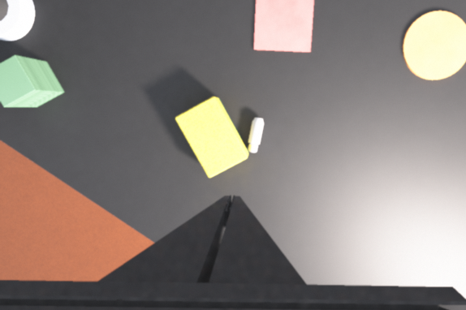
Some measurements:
The sideways correction needed to align the end effector with the tile at (283, 20) is 5.5 centimetres right.
The up/down offset of the block at (27, 83) from the tool axis, in the gripper's frame, is 8.7 centimetres up.
Centering the tool tip on the sponge at (213, 136) calls for a sideways translation of 5.0 centimetres left.
The coaster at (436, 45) lies roughly 40.9 centimetres from the fingertips.
